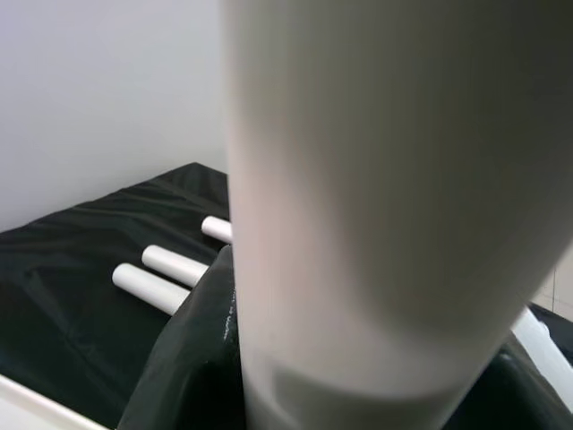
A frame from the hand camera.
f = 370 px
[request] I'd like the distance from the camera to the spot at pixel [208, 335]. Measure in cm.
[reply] 6.4 centimetres
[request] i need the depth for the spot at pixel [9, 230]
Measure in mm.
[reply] 468 millimetres
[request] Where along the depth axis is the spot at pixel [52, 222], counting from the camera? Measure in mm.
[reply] 501 millimetres
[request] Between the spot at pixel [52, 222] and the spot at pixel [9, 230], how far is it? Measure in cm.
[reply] 4.8 centimetres
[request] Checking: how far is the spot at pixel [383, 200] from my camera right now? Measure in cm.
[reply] 4.9 centimetres
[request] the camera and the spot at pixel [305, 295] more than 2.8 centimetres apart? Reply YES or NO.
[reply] YES
